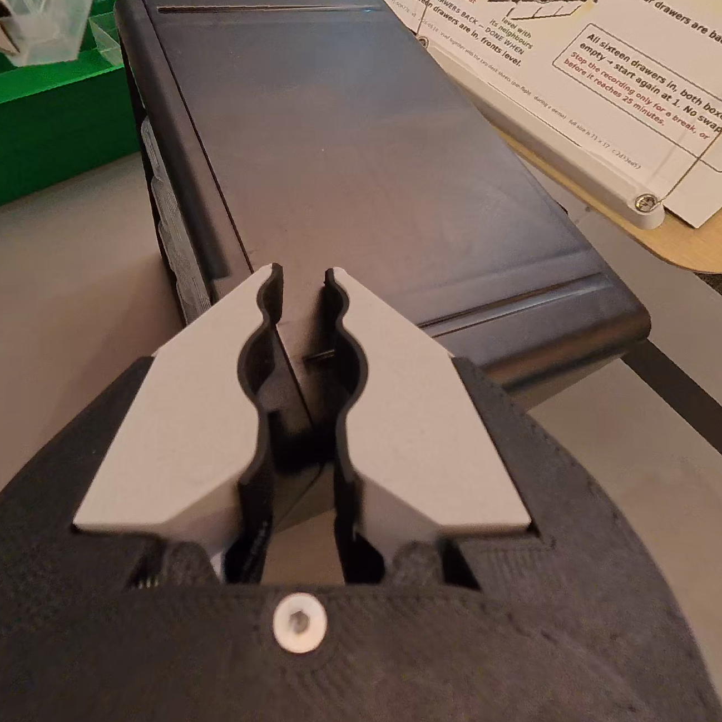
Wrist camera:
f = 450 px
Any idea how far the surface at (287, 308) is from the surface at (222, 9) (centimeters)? It comes to 19.1cm.
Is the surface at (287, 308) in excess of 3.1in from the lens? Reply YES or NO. YES.
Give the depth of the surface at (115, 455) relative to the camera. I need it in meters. It's 0.070m away.
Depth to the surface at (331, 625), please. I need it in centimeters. It's 5.4cm away.
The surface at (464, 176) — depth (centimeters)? Close to 20.0cm.
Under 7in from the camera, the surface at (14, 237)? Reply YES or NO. NO.
